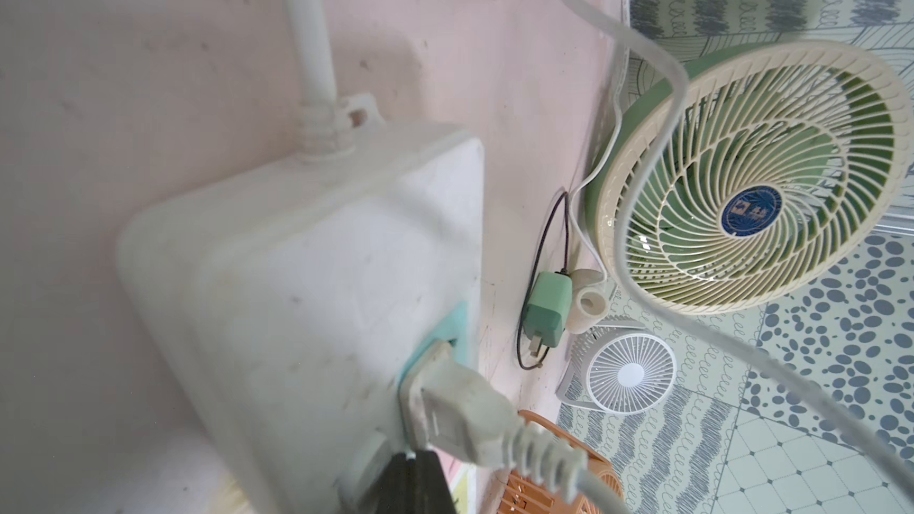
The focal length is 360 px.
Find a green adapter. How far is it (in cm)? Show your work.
Position in the image: (545, 313)
Edges: (539, 337), (557, 272)
Size in pixels = √((557 - 539)² + (337 - 272)²) = 67 px
Real size ≈ 5.1 cm
Distance from the camera = focal length · real size / size in pixels = 360 · 5.1 / 67 = 27.4 cm
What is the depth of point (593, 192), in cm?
34.3
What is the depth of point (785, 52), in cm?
26.0
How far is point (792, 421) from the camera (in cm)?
57.2
